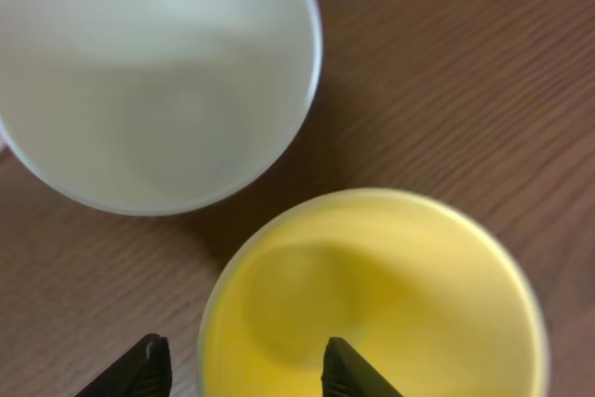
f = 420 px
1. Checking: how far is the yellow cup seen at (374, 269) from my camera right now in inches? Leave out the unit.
6.5
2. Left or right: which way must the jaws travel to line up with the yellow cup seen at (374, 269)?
right
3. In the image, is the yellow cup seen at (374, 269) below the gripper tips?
no
